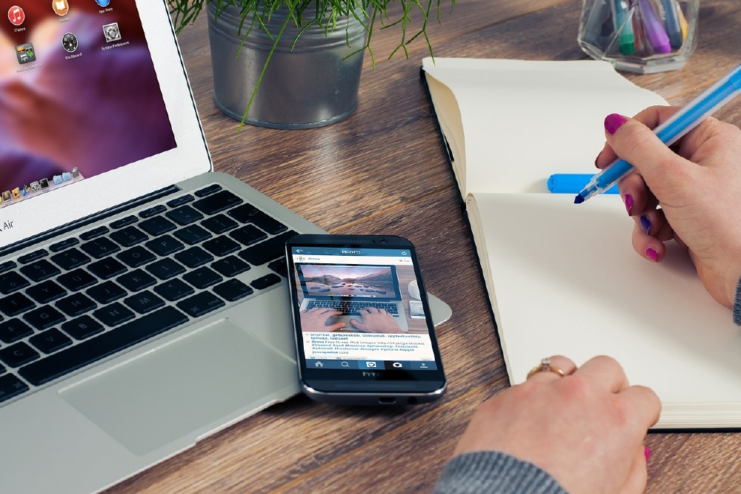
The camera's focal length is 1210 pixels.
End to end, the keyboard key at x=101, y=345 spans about 8.8 cm.
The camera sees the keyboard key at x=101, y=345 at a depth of 62.4 cm.
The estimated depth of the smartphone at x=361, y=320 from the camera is 63.6 cm.
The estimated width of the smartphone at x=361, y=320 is 7.5 cm.
